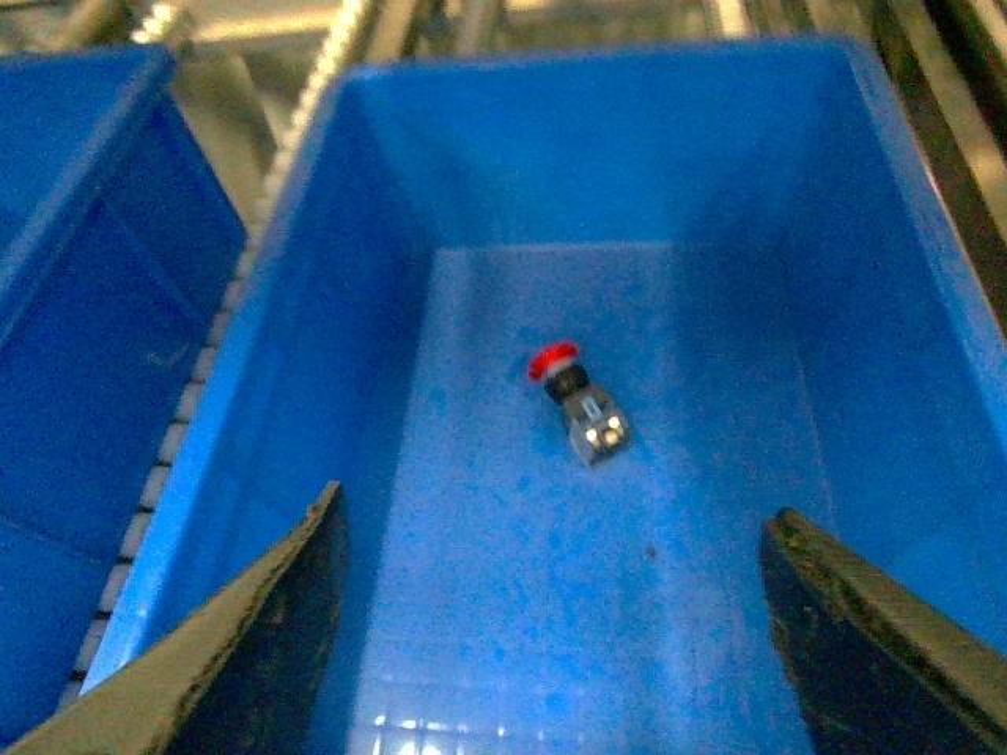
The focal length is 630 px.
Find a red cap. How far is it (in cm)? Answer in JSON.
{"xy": [564, 349], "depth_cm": 42.2}
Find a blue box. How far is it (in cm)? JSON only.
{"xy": [520, 573], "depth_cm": 37.6}
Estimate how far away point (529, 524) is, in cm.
39.3
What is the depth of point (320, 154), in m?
0.386
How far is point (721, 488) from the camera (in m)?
0.389
